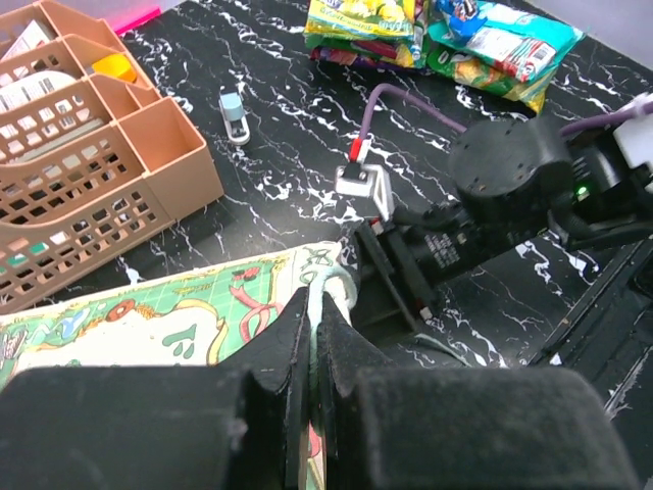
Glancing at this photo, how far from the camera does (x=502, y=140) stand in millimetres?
251

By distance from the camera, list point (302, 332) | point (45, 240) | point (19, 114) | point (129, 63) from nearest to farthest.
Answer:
1. point (302, 332)
2. point (45, 240)
3. point (19, 114)
4. point (129, 63)

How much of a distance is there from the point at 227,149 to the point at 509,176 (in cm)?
35.8

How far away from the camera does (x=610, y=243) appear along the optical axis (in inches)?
11.17

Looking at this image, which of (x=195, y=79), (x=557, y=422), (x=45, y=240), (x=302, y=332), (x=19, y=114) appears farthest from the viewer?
(x=195, y=79)

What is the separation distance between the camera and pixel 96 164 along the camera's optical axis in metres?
0.47

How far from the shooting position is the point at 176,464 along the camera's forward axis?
0.093 ft

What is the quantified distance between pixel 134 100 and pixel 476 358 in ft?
1.54

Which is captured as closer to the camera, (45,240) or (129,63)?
(45,240)

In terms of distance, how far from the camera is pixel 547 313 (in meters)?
0.41

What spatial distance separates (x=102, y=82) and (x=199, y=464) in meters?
0.52

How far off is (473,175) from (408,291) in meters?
0.12

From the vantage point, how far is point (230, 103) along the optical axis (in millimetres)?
470

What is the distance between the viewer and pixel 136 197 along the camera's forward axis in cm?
42.5

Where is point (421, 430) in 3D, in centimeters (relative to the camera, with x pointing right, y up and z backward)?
(0.8, -1.4, -3.0)

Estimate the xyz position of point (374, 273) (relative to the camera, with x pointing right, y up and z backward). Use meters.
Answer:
(0.046, -0.021, -0.328)

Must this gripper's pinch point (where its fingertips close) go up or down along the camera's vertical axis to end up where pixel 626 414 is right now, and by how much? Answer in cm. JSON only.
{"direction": "down", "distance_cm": 13.8}

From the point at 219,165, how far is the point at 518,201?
0.35 metres

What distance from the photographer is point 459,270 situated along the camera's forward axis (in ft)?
1.07

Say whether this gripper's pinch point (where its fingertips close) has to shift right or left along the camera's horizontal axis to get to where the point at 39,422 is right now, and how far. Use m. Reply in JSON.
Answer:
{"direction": "left", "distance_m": 0.020}

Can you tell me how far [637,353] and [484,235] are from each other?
241 millimetres

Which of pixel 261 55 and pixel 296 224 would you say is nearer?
pixel 296 224

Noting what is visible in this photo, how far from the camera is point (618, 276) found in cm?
43.2

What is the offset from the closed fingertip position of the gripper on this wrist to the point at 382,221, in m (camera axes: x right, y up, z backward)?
(0.054, 0.041, -0.183)

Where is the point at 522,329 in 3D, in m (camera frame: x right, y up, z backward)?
(0.209, -0.083, -0.407)

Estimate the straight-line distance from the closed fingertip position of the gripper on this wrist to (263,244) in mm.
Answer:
303
